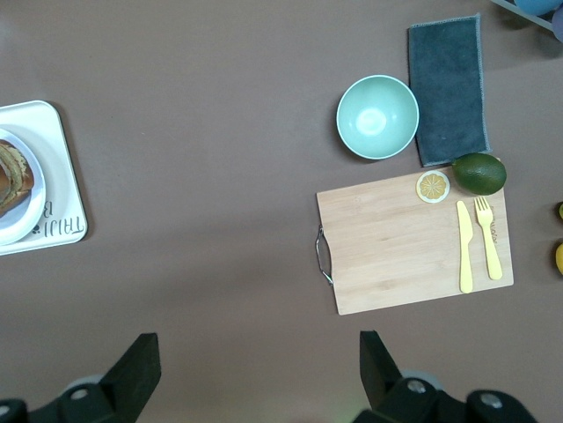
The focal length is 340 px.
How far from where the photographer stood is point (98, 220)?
643mm

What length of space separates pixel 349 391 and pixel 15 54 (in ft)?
2.906

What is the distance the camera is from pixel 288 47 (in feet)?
1.928

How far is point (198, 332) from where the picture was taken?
2.187ft

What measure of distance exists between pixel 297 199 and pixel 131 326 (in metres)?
0.413

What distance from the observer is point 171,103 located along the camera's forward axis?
0.607m

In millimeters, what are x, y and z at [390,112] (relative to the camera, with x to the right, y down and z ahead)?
(183, -173, 583)

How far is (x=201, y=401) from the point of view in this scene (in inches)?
27.06

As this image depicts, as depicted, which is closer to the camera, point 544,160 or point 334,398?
point 544,160

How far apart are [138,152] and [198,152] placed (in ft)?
0.365

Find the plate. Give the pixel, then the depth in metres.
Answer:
(25,222), 0.644 metres

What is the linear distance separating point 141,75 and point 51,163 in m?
0.237

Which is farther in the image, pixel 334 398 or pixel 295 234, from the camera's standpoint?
pixel 334 398

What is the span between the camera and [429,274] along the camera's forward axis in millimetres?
626

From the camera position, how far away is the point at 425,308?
0.643 metres

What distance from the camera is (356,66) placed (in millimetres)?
589

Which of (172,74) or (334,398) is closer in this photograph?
(172,74)

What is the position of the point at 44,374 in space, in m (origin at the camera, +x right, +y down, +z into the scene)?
(-0.488, 0.329, 0.689)
